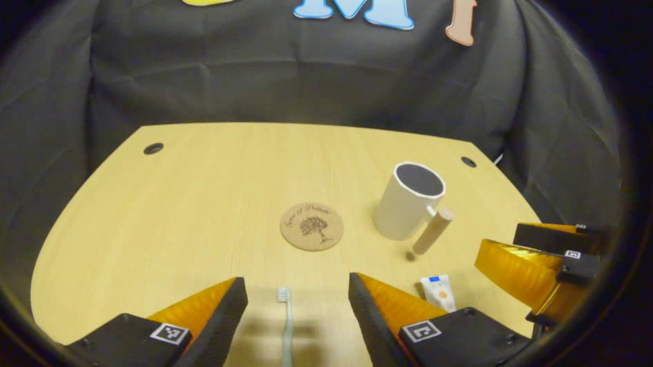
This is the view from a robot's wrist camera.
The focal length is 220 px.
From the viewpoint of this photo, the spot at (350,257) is 281 mm away.
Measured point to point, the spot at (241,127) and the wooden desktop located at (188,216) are 370 mm apart.
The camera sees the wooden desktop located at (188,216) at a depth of 284 mm.
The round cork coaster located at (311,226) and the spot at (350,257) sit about 75 mm from each other.
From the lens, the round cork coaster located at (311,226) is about 310 mm away.
